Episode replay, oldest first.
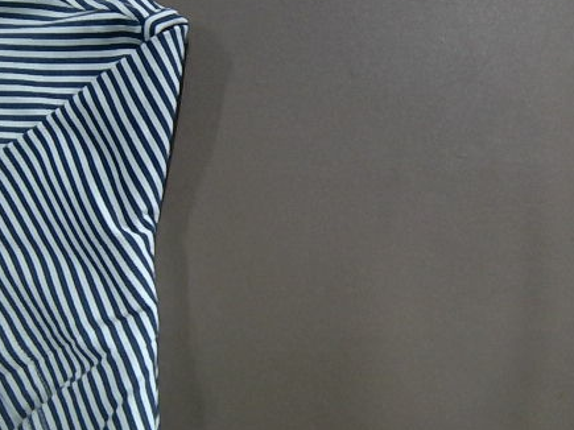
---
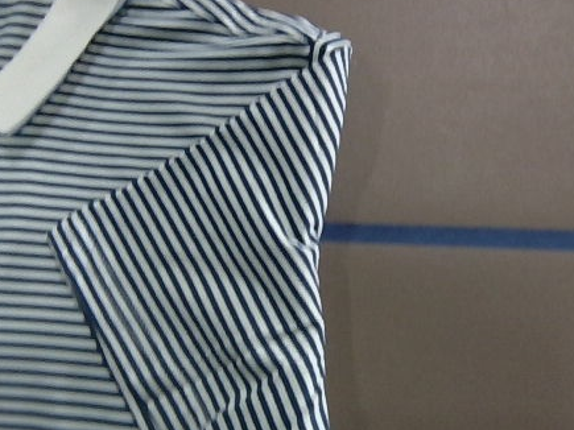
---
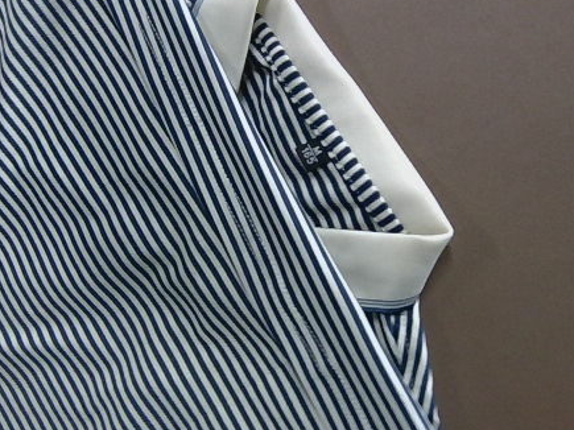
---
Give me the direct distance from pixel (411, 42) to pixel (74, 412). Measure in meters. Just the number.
0.265
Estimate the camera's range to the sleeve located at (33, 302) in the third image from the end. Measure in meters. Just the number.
0.299
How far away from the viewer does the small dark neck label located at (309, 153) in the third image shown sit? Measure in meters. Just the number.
0.307
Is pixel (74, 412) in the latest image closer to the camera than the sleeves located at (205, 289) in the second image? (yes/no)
no
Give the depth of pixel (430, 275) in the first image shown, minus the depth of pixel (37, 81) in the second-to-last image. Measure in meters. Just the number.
-0.045
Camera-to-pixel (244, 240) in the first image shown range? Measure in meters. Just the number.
0.298
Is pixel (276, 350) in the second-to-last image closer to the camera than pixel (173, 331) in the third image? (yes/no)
yes
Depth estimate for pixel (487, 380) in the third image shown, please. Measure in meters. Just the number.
0.292
